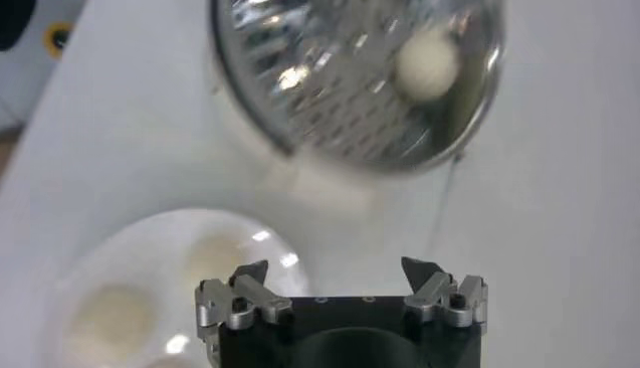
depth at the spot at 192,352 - 42.5 cm.
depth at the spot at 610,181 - 69.4 cm.
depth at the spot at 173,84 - 41.9 cm.
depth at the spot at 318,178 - 50.1 cm.
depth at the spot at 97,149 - 38.6 cm.
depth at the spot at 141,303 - 40.0 cm.
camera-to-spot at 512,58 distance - 60.3 cm.
